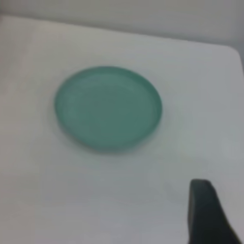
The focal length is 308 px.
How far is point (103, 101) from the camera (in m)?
0.62
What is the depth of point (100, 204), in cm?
48.8
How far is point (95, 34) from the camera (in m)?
0.76
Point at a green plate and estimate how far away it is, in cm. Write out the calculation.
Location: (108, 108)
Endpoints: (55, 108), (162, 108)
Size in the image = 162 - 55 = 107 px
True size ≈ 20.6 cm
Depth = focal length · true size / size in the image = 308 · 20.6 / 107 = 59.3 cm
